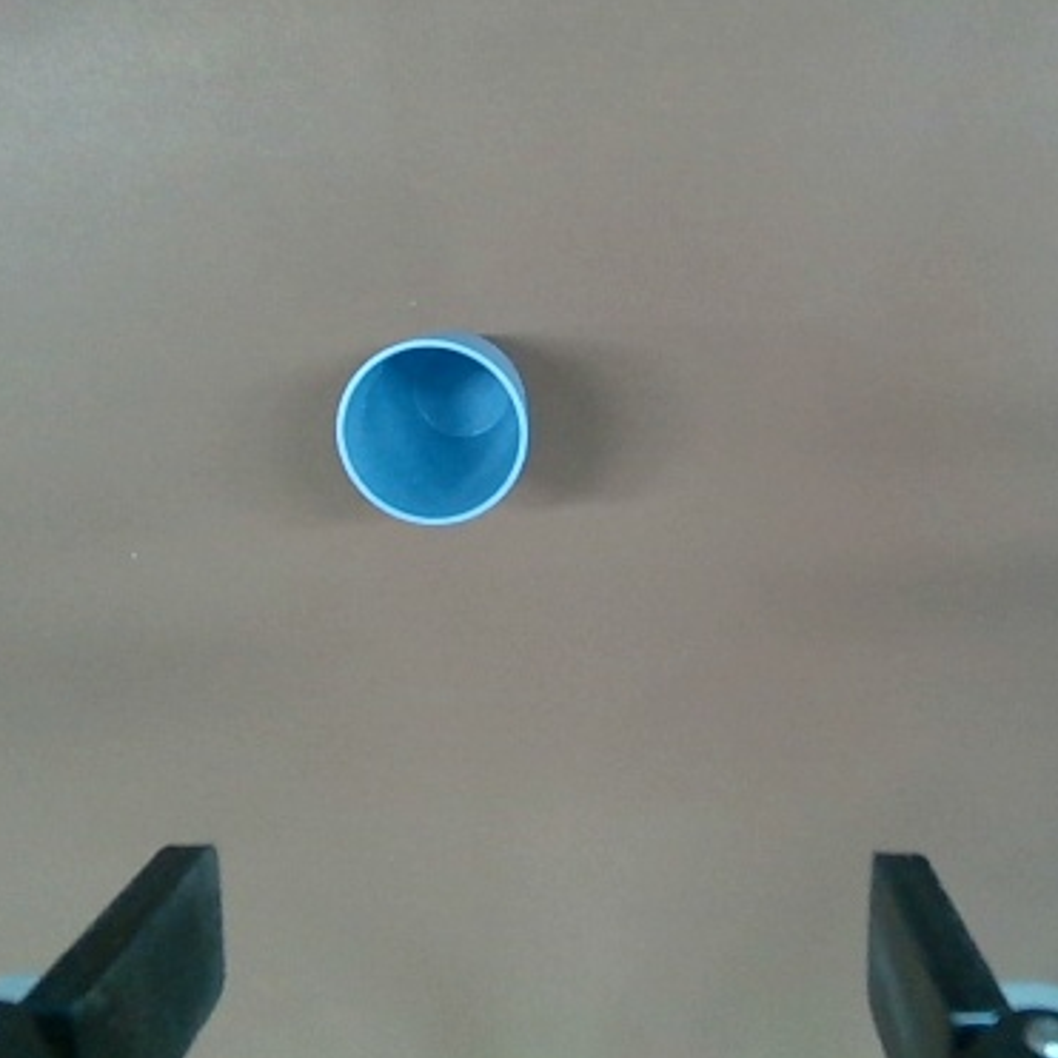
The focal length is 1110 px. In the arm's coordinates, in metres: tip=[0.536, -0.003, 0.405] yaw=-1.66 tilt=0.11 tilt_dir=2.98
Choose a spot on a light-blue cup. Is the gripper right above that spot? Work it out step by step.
Light-blue cup: pixel (434, 429)
Where the gripper would land: (605, 415)
Gap right in the image ≈ -0.087 m
Gap up in the image ≈ -0.006 m
Image right, in the arm's axes = (cos(yaw), sin(yaw)) = (cos(-1.66), sin(-1.66)) = (-0.089, -0.996)
Image up, in the arm's axes = (-sin(yaw), cos(yaw)) = (0.996, -0.089)
Move = gap right · image right + gap up · image up = -0.087 · (-0.089, -0.996) + (-0.006) · (0.996, -0.089) = (0.002, 0.087) m
New position = tip + move = (0.536, -0.003) + (0.002, 0.087) = (0.538, 0.084) m
Length of the move = √(0.002² + 0.087²) = 0.087 m
Lined up (within 0.02 m)? 0.087 ≥ 0.02, so no
